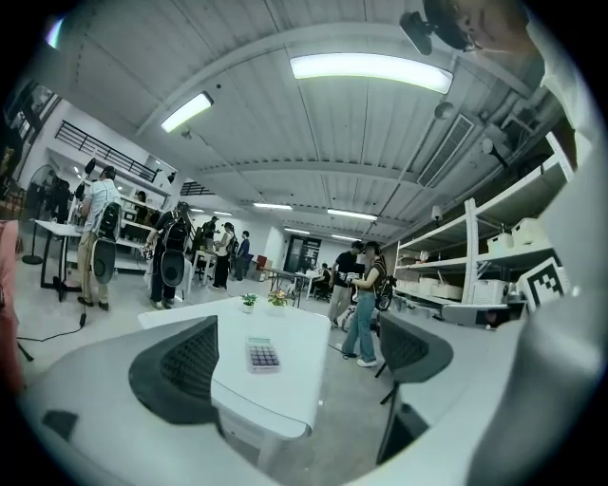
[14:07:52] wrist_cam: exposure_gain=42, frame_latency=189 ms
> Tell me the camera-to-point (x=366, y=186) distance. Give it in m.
2.70 m.
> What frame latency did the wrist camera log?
189 ms
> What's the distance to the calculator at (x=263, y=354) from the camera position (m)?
0.37 m.
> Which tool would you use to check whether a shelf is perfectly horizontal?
A spirit level
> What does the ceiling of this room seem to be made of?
It seems to be made of corrugated metal panels.
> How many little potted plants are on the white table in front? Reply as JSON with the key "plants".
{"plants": 2}
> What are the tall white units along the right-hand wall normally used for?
Storing things on shelves
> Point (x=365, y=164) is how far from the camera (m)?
2.11 m.
